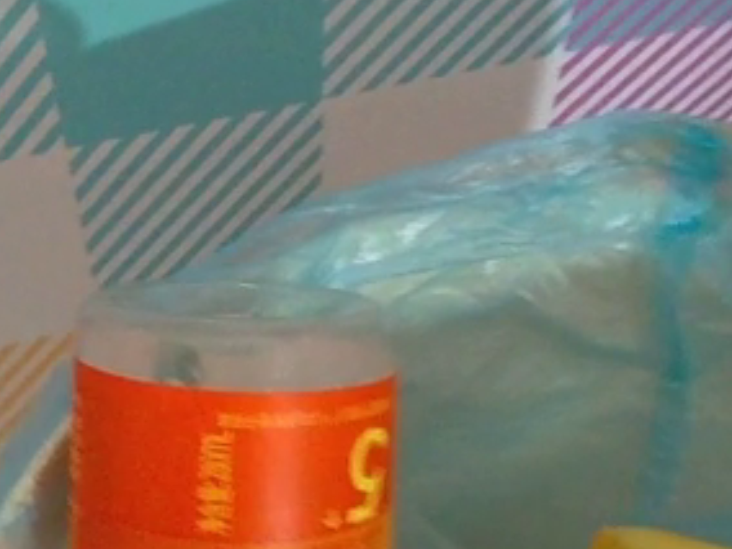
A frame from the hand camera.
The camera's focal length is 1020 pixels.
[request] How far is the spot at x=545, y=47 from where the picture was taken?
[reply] Around 0.359 metres
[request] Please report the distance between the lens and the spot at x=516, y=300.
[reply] Around 0.256 metres
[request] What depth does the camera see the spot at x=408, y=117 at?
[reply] Around 0.360 metres
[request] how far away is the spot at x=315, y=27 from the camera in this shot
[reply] Around 0.320 metres
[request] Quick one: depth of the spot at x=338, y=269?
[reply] Around 0.230 metres
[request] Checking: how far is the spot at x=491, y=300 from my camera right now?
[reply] Around 0.254 metres
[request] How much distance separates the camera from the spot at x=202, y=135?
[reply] Around 0.335 metres
